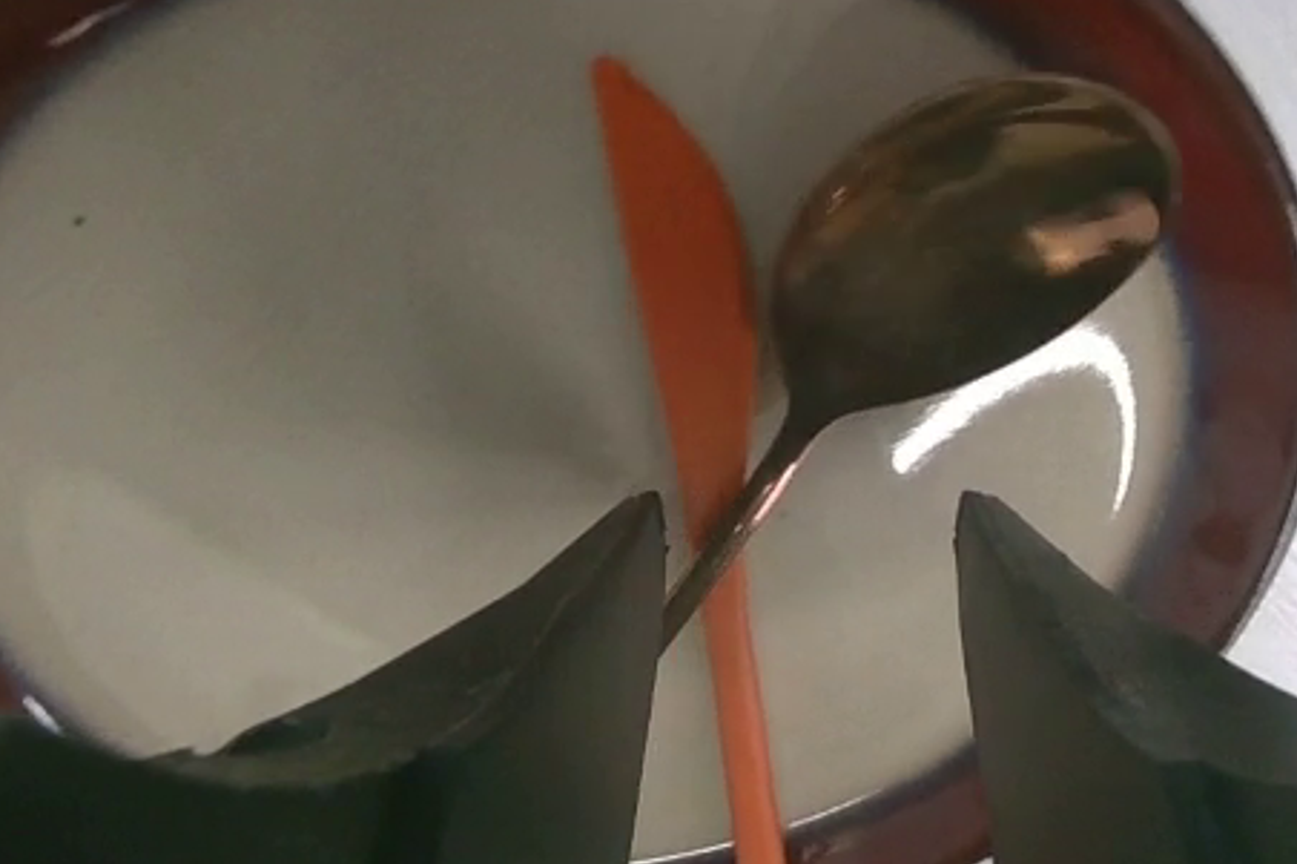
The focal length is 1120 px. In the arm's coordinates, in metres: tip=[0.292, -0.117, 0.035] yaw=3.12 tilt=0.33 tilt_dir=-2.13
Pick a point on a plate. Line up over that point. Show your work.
Plate: at (276, 371)
Going straight down, the gripper lands at: (793, 460)
Gap right in the image ~ -0.065 m
Gap up in the image ~ 0.021 m
Image right, in the arm's axes = (cos(yaw), sin(yaw)) = (cos(3.12), sin(3.12)) = (-1.000, 0.022)
Image up, in the arm's axes = (-sin(yaw), cos(yaw)) = (-0.022, -1.000)
Move = gap right * image right + gap up * image up = -0.065 * (-1.000, 0.022) + 0.021 * (-0.022, -1.000) = (0.065, -0.022) m
Target = tip + move = (0.292, -0.117) + (0.065, -0.022) = (0.357, -0.139) m
Length of the move = sqrt(0.065**2 + (-0.022)**2) = 0.069 m
Lined up already (within 0.02 m)? 0.069 >= 0.02, so no
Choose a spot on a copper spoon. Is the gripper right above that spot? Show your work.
Copper spoon: at (1002, 205)
Going straight down, the gripper lands at: (793, 460)
Gap right in the image ~ 0.023 m
Gap up in the image ~ 0.045 m
Image right, in the arm's axes = (cos(yaw), sin(yaw)) = (cos(3.12), sin(3.12)) = (-1.000, 0.022)
Image up, in the arm's axes = (-sin(yaw), cos(yaw)) = (-0.022, -1.000)
Move = gap right * image right + gap up * image up = 0.023 * (-1.000, 0.022) + 0.045 * (-0.022, -1.000) = (-0.024, -0.044) m
Target = tip + move = (0.292, -0.117) + (-0.024, -0.044) = (0.268, -0.161) m
Length of the move = sqrt((-0.024)**2 + (-0.044)**2) = 0.050 m
Lined up (within 0.02 m)? 0.050 >= 0.02, so no
